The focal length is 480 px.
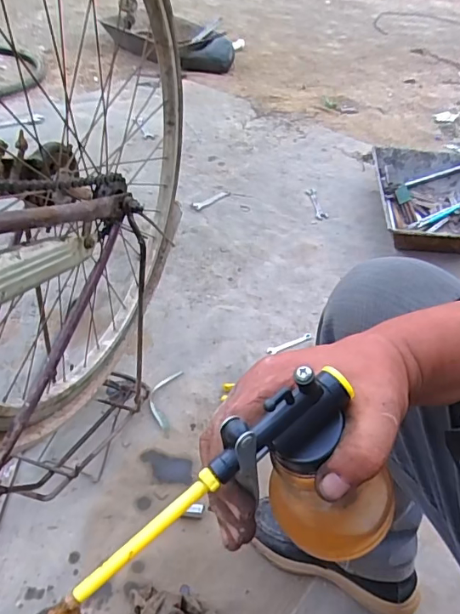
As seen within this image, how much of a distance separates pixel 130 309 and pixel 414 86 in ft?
5.81

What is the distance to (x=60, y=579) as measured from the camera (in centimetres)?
68.4

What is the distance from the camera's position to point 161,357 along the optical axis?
981 mm

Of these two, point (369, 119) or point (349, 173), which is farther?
point (369, 119)

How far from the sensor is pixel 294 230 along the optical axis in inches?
53.22

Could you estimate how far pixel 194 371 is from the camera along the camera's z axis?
954 mm

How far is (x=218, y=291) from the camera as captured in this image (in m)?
1.18

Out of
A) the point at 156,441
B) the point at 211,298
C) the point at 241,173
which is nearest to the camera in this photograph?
the point at 156,441

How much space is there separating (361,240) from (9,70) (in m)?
1.71

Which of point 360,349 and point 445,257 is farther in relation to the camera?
point 445,257

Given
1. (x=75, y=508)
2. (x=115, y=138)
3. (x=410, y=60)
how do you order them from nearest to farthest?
(x=75, y=508) → (x=115, y=138) → (x=410, y=60)

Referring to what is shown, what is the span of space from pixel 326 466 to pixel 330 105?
6.651 feet

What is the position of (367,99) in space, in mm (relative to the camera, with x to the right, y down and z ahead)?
(571, -855, 2011)

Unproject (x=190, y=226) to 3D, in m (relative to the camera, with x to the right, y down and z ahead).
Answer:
(-0.109, -0.219, 1.325)

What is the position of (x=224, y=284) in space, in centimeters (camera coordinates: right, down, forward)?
(-1.3, -5.5, 118.6)

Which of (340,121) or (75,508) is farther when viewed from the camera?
(340,121)

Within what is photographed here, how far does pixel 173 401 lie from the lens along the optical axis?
35.61 inches

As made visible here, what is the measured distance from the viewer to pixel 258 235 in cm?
132.2

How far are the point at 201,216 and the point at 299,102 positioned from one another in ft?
3.11

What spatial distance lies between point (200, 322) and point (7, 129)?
117.9 centimetres

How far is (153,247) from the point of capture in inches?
36.98

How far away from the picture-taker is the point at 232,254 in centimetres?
126.4

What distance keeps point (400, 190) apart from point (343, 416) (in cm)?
133.7
